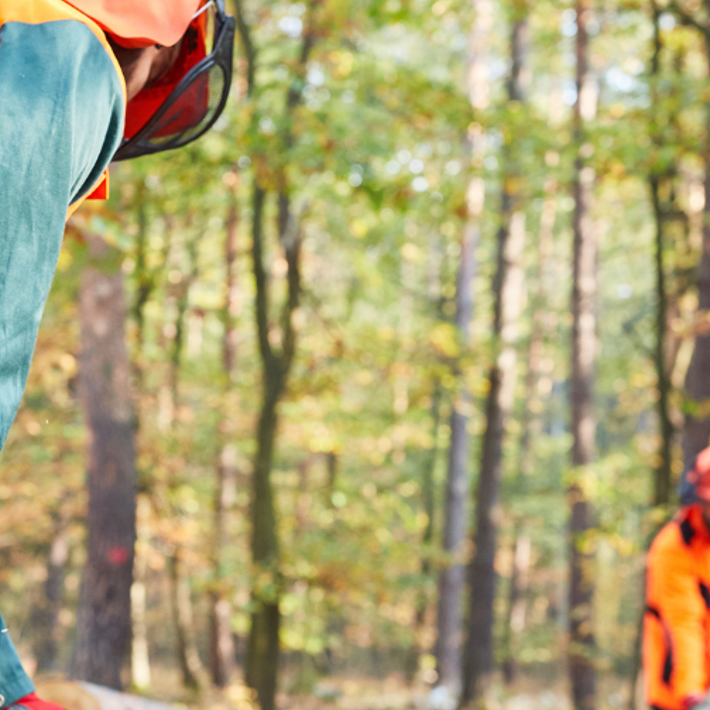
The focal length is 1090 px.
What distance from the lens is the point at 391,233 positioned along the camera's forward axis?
14.2 m

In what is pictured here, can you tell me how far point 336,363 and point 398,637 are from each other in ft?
56.0

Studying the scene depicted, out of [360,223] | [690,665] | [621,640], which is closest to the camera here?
[690,665]

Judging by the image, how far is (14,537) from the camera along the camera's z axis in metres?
14.8

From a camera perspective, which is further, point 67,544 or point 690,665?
point 67,544

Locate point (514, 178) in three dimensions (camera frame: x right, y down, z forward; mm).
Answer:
(1459, -1611, 10576)

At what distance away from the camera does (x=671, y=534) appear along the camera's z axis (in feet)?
19.4

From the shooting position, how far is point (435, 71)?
930 inches

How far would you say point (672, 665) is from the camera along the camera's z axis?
569 cm

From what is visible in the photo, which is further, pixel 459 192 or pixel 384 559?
pixel 384 559

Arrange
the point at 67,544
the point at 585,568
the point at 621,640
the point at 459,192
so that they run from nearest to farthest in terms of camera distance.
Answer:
the point at 459,192
the point at 585,568
the point at 67,544
the point at 621,640

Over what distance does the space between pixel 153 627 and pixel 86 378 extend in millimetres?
22886

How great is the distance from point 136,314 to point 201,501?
353 centimetres

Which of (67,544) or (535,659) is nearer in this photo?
(67,544)

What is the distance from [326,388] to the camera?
1238 centimetres

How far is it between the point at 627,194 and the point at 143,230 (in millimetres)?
7484

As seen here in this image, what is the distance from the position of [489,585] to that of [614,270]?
66.5ft

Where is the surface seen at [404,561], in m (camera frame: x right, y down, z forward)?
(0.72, 3.05, 16.00)

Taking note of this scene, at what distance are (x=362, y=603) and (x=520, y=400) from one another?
579 inches

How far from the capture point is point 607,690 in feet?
91.1

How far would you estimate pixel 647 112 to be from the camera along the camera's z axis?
1021 cm

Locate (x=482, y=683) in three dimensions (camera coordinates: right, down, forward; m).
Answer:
(1.68, 4.36, 14.30)

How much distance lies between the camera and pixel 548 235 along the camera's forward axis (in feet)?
87.3
